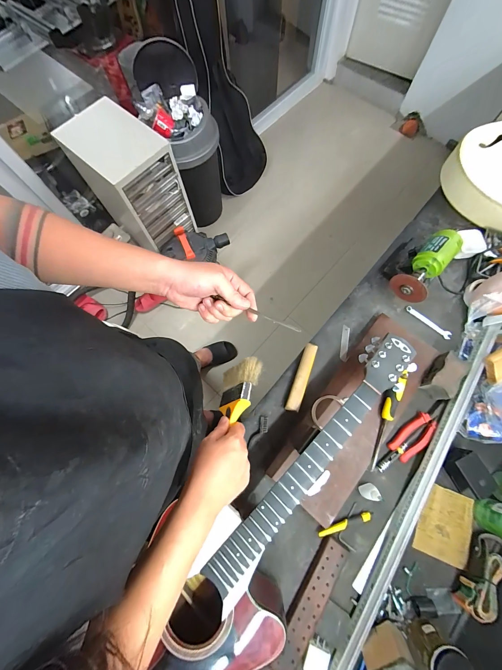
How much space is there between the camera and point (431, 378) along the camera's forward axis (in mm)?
611

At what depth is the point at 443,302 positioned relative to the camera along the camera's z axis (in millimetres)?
734

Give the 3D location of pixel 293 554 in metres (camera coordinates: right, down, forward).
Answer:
(0.093, 0.476, 0.557)

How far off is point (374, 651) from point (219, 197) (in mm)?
1852

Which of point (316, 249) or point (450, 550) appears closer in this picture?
point (450, 550)

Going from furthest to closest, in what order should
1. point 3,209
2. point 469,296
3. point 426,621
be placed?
point 469,296
point 426,621
point 3,209

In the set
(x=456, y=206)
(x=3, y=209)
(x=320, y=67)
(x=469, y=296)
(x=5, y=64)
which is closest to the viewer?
(x=3, y=209)

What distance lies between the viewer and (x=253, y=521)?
470 millimetres

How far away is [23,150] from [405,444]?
76.78 inches

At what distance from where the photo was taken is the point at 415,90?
175.8 centimetres

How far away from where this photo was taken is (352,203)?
177.1 centimetres

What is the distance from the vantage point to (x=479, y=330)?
657 millimetres

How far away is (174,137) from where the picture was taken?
3.866 feet

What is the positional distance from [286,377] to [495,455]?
530 millimetres

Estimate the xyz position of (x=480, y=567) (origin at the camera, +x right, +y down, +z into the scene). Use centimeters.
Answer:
(46.3, 46.9, 52.1)

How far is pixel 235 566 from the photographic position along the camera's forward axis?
451mm

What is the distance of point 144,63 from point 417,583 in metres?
1.96

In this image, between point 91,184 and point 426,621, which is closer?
point 426,621

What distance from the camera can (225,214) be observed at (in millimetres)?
1701

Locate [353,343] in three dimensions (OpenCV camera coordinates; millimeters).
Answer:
(279, 24, 699)

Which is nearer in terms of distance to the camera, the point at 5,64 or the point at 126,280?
the point at 126,280

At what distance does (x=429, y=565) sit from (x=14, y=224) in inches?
38.14

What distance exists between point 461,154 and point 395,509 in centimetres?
97.9
